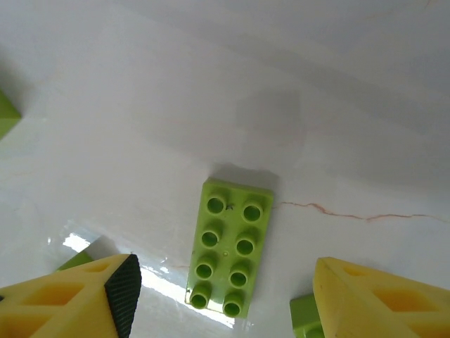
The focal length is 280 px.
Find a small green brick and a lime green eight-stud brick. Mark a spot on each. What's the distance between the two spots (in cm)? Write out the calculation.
Small green brick: pixel (306, 320), depth ≈ 12.2 cm
Lime green eight-stud brick: pixel (228, 257), depth ≈ 13.1 cm
Offset across the image ≈ 4.3 cm
Depth offset = 13.1 - 12.2 = 0.9 cm
Straight-line distance = √(offset across the image² + depth offset²) = √(4.3² + 0.9²) = 4.4 cm
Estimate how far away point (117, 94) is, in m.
0.132
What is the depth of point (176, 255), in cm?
14.4
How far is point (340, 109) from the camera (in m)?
0.119
